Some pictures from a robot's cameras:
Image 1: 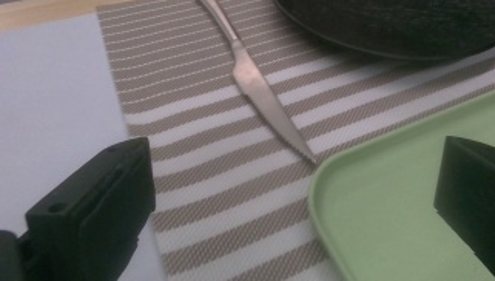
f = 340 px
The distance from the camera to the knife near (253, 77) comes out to 242 mm.
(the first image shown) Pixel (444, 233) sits 168 mm from the camera.
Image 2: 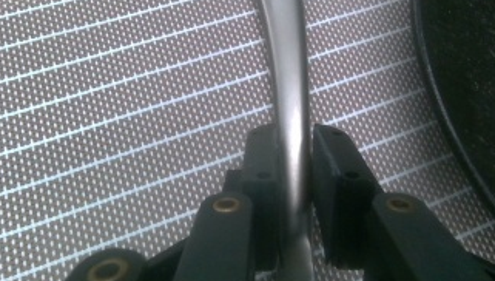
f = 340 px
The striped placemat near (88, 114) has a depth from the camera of 115 mm.
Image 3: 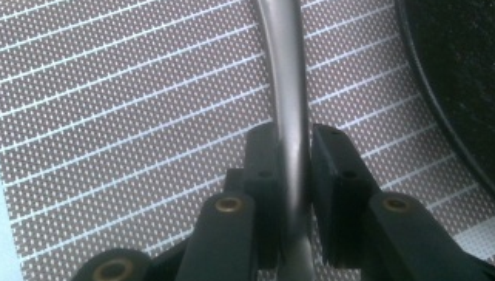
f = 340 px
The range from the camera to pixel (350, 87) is 125 mm.
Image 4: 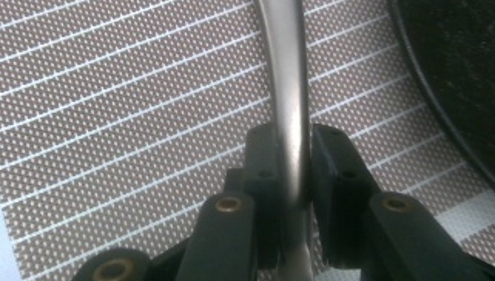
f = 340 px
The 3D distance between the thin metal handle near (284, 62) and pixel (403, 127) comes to 53 mm.
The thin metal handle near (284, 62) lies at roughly 103 mm from the camera.
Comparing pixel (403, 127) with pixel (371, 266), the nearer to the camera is pixel (371, 266).
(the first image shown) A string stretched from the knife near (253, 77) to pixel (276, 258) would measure 129 mm.
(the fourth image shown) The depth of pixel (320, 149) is 89 mm.
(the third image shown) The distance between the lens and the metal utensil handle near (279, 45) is 110 mm.
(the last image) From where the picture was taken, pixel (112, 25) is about 127 mm away.
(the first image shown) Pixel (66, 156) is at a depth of 208 mm.
